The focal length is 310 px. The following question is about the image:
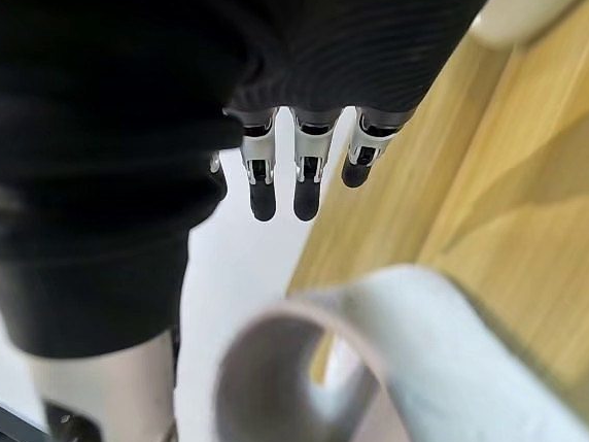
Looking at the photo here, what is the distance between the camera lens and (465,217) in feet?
0.46

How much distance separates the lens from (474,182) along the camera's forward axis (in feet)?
0.48

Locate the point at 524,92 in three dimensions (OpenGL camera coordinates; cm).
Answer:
(9.4, 5.2, -12.9)

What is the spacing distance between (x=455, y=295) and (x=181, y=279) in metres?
0.07

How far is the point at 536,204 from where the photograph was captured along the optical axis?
0.08m

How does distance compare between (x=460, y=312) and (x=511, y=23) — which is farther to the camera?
(x=511, y=23)

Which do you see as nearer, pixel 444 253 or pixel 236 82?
pixel 236 82

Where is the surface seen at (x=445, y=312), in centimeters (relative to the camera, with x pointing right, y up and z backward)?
(3.8, -2.3, -7.9)

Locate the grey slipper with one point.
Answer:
(381, 383)

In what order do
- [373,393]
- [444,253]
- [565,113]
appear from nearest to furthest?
[565,113], [373,393], [444,253]

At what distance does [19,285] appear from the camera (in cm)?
4.3

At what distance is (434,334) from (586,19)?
119 millimetres

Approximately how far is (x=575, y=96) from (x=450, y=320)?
0.272 ft

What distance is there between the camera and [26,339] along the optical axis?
0.05 metres

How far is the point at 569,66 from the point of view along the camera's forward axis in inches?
4.17

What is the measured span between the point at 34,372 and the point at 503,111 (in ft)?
0.59

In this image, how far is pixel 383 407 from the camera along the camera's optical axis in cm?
11.3

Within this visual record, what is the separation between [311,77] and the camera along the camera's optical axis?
0.225ft
